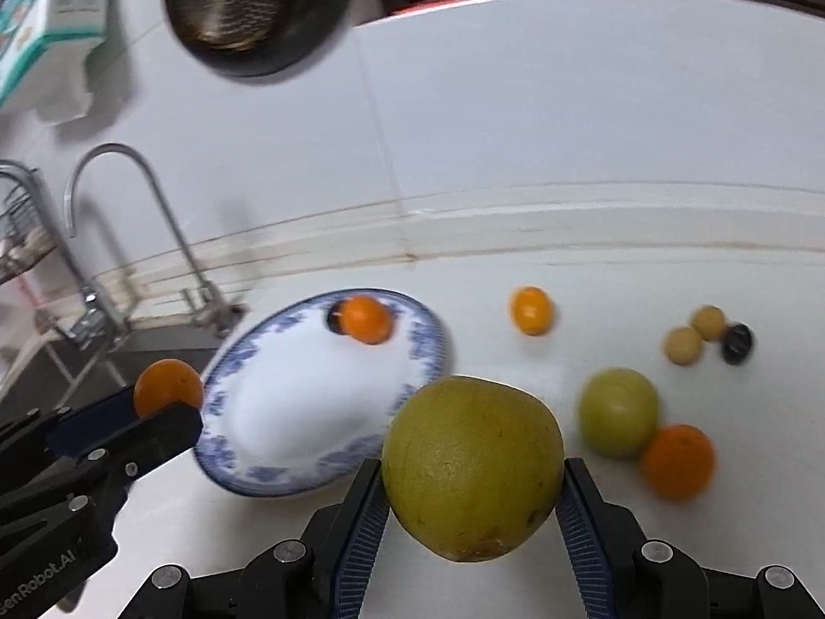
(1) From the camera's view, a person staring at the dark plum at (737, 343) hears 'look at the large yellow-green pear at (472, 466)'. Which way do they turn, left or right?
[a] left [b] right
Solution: a
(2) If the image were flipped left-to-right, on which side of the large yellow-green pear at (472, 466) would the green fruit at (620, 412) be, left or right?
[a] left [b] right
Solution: a
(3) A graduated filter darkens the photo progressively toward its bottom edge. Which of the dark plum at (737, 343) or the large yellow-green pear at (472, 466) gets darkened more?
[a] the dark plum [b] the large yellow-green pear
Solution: b
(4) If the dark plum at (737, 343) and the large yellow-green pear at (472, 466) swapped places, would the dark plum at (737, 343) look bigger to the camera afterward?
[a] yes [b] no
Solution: a
